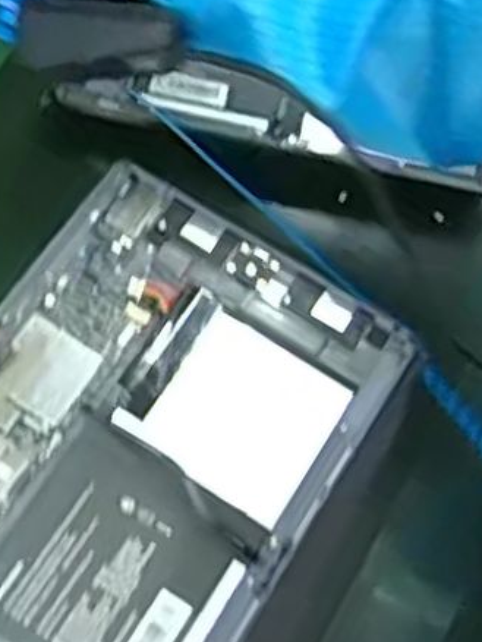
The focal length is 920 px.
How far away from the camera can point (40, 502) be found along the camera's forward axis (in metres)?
0.379

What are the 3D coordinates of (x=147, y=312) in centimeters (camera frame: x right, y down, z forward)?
(-4.3, -0.3, 42.1)

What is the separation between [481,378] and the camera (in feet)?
1.773

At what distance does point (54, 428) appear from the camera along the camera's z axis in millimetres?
392

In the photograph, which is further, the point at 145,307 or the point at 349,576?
the point at 349,576

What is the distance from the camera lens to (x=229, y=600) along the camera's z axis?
1.231ft

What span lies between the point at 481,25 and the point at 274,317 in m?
0.148

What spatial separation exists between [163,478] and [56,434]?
1.97 inches

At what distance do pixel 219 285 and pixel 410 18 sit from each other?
140 mm

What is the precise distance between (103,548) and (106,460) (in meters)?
0.038

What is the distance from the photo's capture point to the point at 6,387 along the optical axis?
1.300 feet

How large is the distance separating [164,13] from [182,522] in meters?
0.213

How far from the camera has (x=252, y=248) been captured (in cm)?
44.2

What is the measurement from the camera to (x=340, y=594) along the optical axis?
2.507ft

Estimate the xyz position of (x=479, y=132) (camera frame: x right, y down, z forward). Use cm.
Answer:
(9.5, -7.5, 39.3)

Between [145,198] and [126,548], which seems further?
[145,198]

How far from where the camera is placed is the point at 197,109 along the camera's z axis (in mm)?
525

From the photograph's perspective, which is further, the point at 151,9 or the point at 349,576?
the point at 349,576

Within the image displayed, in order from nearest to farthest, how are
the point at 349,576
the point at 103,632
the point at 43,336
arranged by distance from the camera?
the point at 103,632 < the point at 43,336 < the point at 349,576

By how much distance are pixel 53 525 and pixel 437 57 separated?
242 mm

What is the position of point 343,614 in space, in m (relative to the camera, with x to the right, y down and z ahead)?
(0.084, 0.242, 0.762)

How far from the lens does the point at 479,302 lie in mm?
544

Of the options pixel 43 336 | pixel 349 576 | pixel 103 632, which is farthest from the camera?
pixel 349 576
